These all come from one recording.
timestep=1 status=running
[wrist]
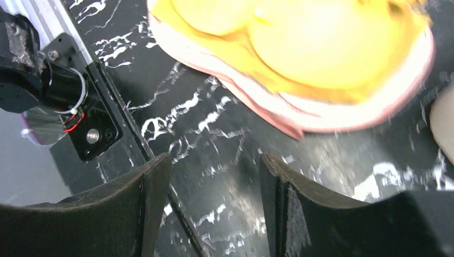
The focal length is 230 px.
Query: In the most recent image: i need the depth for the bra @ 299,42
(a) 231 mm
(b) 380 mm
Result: a
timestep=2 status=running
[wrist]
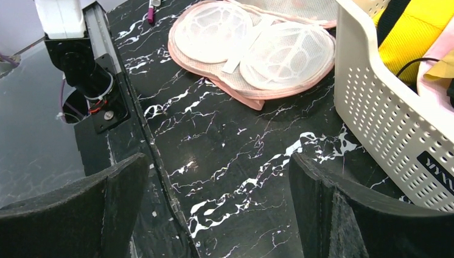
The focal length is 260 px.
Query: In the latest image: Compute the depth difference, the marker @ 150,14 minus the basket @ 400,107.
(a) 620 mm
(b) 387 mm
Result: b
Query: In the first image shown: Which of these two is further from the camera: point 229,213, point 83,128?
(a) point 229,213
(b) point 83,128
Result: b
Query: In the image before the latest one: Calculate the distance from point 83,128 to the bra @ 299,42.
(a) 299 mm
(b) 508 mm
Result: a
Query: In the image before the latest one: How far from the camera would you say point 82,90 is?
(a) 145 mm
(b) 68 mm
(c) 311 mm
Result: c
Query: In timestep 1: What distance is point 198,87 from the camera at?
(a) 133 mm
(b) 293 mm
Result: b
